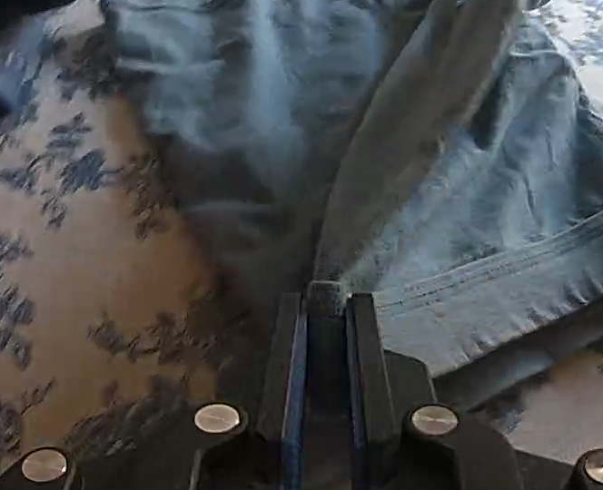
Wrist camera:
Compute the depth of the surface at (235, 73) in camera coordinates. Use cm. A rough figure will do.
About 24 centimetres
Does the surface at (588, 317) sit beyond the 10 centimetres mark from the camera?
Yes
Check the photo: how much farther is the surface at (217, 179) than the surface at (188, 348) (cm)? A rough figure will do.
About 3 centimetres
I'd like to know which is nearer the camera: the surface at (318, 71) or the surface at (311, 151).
The surface at (311, 151)
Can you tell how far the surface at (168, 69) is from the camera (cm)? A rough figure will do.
About 24 centimetres
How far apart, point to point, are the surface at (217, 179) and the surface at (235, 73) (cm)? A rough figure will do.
About 7 centimetres
